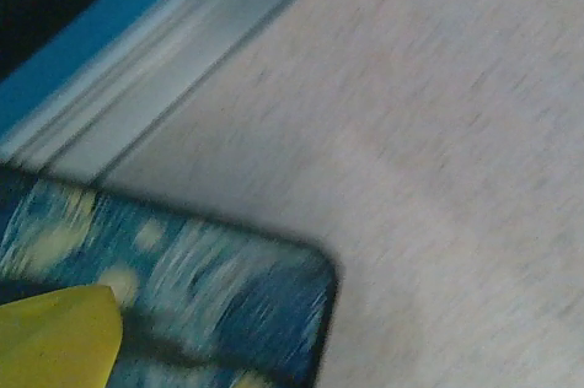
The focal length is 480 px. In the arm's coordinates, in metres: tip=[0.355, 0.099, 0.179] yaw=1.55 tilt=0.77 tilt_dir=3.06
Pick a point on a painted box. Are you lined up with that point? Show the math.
Painted box: at (187, 274)
Spot straight below the gripper: (340, 299)
Error right in the picture ≈ -0.058 m
Error up in the picture ≈ 0.009 m
Picture right, in the arm's axes = (cos(yaw), sin(yaw)) = (cos(1.55), sin(1.55)) = (0.021, 1.000)
Picture up, in the arm's axes = (-sin(yaw), cos(yaw)) = (-1.000, 0.021)
Move = error right × picture right + error up × picture up = -0.058 × (0.021, 1.000) + 0.009 × (-1.000, 0.021) = (-0.010, -0.058) m
Goal = tip + move = (0.355, 0.099) + (-0.010, -0.058) = (0.345, 0.041) m
Length of the move = √((-0.010)² + (-0.058)²) = 0.059 m
Lined up (within 0.02 m)? 0.059 ≥ 0.02, so no
